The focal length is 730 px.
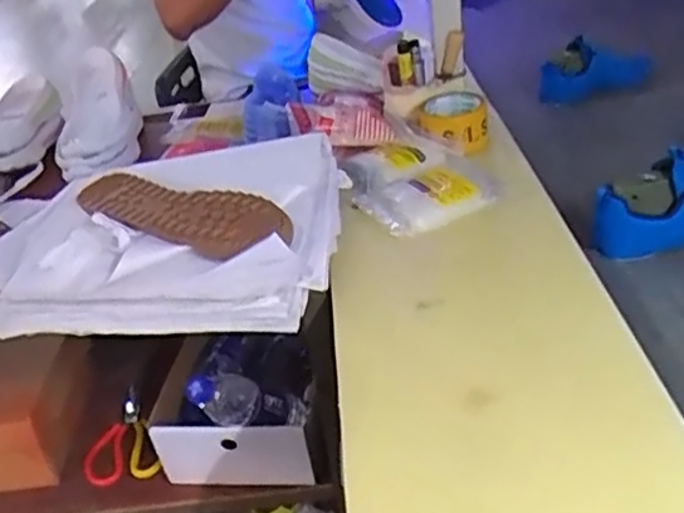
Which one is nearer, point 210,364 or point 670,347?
point 670,347

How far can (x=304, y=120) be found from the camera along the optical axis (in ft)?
3.297

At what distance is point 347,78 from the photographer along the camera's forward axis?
4.063 ft

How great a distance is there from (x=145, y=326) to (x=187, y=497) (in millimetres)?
314

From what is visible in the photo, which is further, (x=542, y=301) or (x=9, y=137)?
(x=9, y=137)

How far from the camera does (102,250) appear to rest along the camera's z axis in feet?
2.638

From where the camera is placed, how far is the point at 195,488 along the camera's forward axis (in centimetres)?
95.9

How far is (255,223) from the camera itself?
79.6 cm

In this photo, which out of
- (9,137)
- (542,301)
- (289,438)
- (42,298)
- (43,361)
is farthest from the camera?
(9,137)

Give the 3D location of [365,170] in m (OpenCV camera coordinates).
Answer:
(0.030, -0.111, 0.940)

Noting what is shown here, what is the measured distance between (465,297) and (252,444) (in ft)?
1.158

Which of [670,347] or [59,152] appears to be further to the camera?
[59,152]

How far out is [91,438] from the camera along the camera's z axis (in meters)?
1.102

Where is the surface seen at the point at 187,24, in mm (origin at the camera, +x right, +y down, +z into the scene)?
(-302, -455, 1427)

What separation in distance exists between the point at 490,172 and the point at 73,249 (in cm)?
50.8

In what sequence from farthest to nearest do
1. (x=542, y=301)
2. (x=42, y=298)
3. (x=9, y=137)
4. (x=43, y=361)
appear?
(x=9, y=137)
(x=43, y=361)
(x=42, y=298)
(x=542, y=301)

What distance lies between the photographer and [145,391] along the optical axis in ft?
3.651

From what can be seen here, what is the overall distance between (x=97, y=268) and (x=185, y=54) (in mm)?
1063

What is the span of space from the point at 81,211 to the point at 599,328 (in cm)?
61.6

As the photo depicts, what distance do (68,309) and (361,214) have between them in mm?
350

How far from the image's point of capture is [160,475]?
970 millimetres

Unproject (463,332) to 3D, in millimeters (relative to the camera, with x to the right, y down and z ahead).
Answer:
(118, 74, 709)

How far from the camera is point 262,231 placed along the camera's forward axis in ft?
2.566
